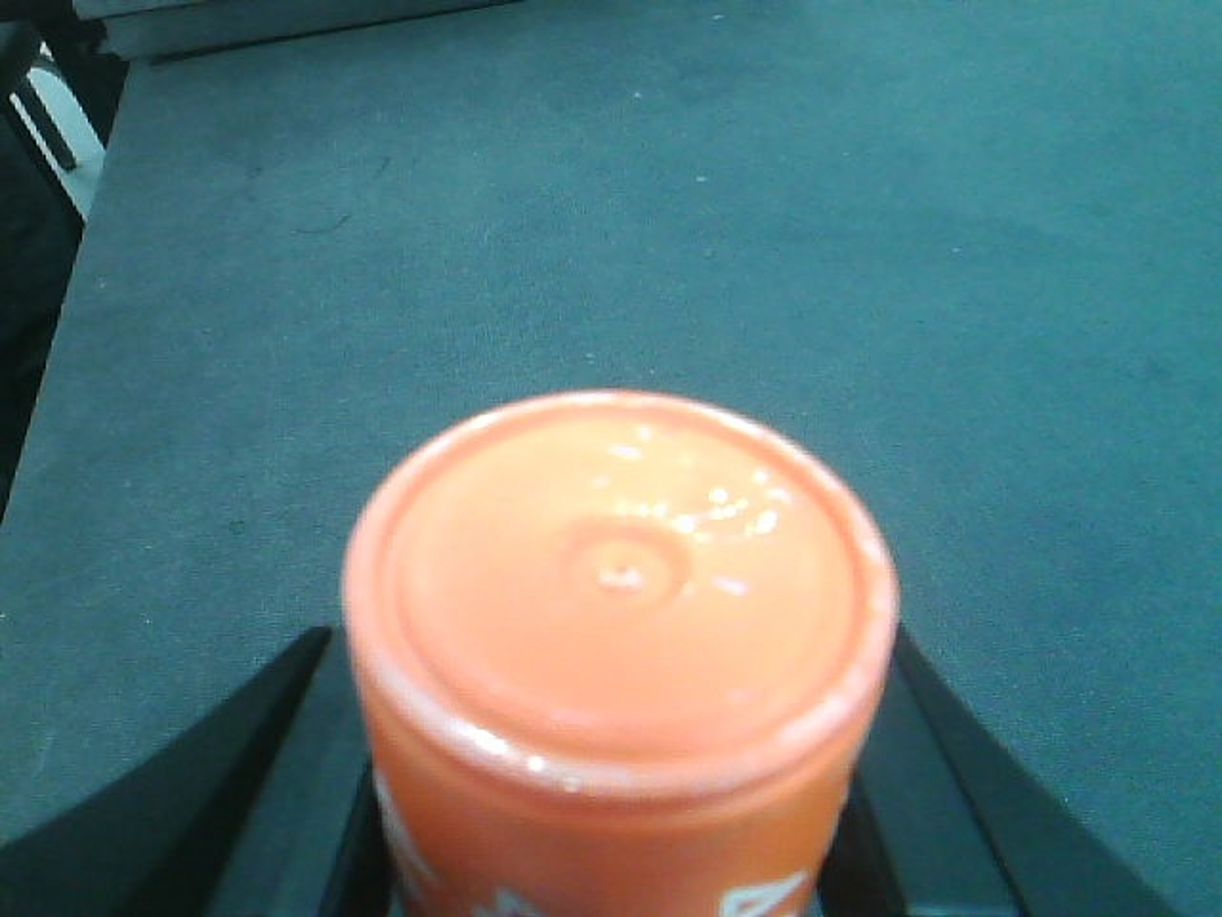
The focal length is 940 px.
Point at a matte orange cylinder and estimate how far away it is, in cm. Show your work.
Pixel: (621, 600)
Edges: (352, 654), (888, 654)
Size in the image = 888 − 352 = 536 px
Real size ≈ 4.4 cm
Distance = focal length × real size / size in the image = 940 × 4.4 / 536 = 7.7 cm
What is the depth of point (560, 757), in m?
0.070
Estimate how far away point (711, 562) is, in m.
0.083
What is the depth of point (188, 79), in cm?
79.9
